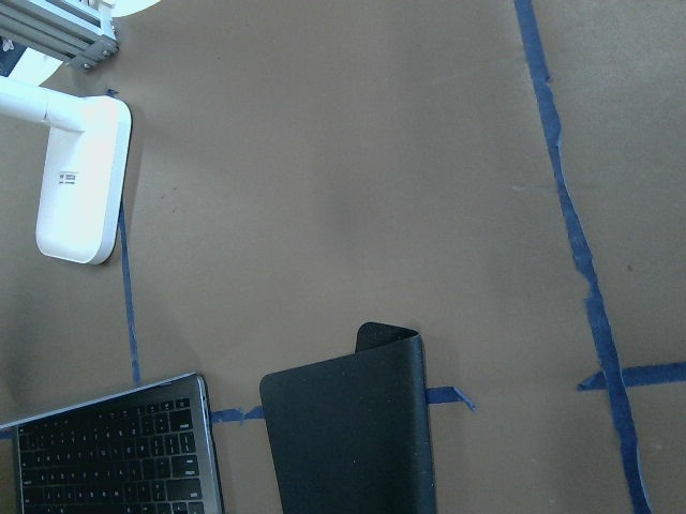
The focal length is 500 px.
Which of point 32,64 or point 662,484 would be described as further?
point 32,64

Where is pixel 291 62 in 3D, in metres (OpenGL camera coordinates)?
(-0.043, 0.156, -0.401)

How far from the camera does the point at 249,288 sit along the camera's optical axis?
0.406m

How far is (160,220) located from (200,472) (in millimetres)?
227

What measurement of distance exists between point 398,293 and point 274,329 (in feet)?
0.358

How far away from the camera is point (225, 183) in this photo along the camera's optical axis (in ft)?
1.402

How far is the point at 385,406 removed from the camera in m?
0.326

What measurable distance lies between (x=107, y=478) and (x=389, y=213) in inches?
14.38

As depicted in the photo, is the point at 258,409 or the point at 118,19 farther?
the point at 118,19

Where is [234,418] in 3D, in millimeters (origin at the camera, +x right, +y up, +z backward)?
(-90, -133, -403)

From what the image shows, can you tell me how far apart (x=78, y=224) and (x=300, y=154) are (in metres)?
0.256

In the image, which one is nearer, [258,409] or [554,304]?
[554,304]

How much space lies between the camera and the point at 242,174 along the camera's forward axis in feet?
1.373

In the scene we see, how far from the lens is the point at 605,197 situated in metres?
0.281

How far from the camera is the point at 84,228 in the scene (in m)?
0.489

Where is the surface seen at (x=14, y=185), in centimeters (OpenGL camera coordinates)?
(-40.1, 8.5, -60.0)

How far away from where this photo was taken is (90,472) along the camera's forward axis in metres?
0.475

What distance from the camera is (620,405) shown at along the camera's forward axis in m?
0.269

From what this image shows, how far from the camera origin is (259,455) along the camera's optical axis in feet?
1.272

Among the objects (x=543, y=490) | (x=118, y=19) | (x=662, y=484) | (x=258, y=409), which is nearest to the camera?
(x=662, y=484)

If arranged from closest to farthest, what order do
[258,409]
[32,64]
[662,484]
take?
[662,484] < [258,409] < [32,64]

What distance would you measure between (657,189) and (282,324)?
264mm

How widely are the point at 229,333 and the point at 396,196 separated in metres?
0.181
